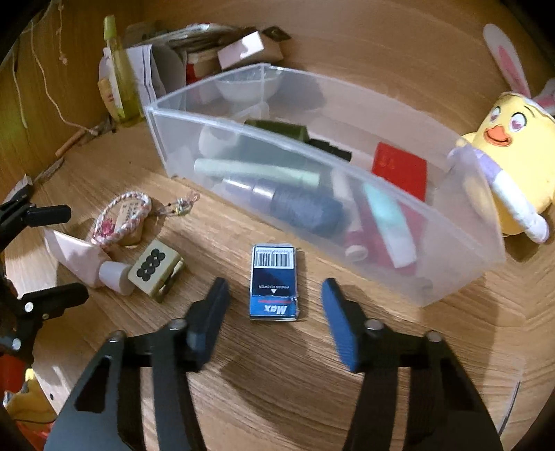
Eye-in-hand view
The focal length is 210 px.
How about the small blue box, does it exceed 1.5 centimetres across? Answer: Yes.
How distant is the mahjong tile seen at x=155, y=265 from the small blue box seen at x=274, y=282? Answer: ~7.6 centimetres.
